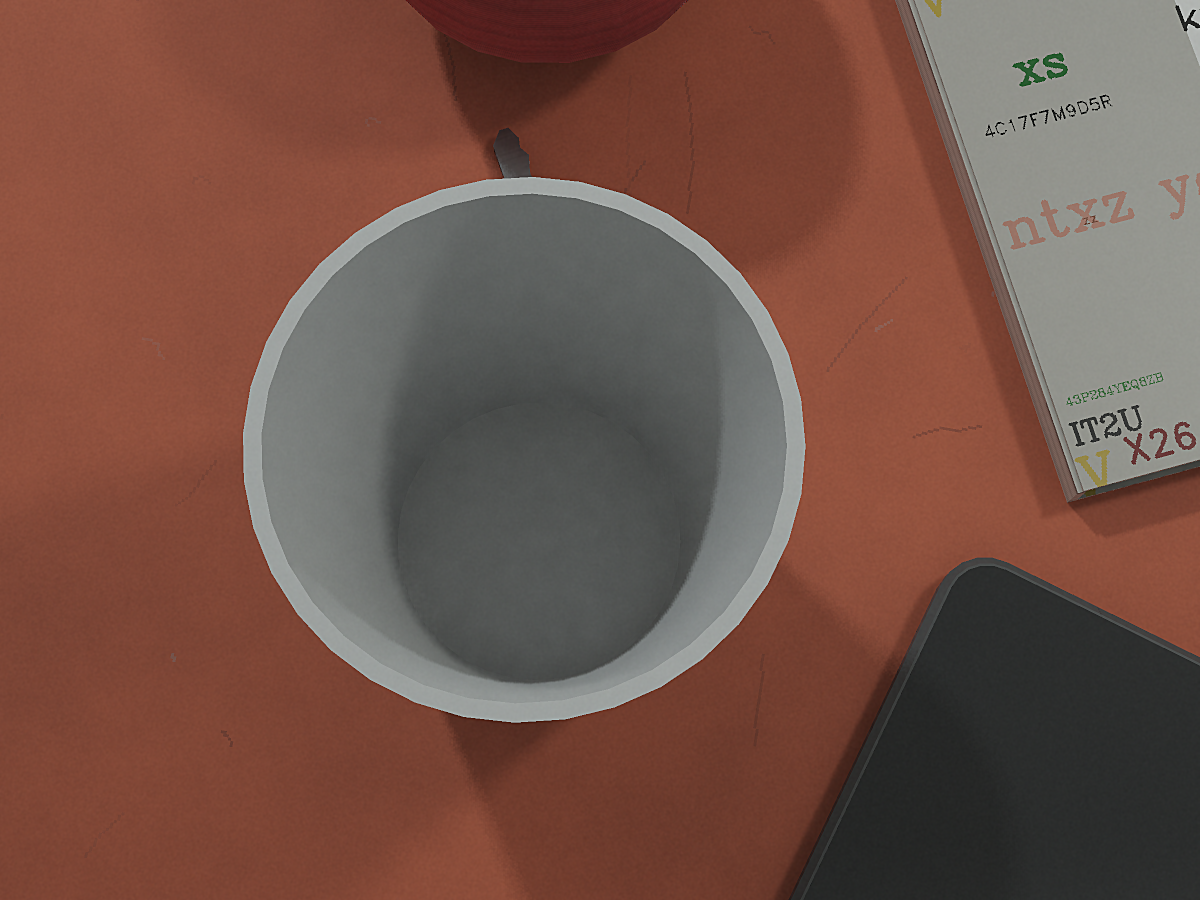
The z-distance from the camera to the cup at [523, 449] is 0.385m.
The distance separating the cup at [523, 449] and the spot at [731, 555] is roughly 0.074m.
The distance from the camera to the spot at [298, 312] is 0.307m.
Seen from the camera, the spot at [419, 530] lies at a depth of 0.381m.
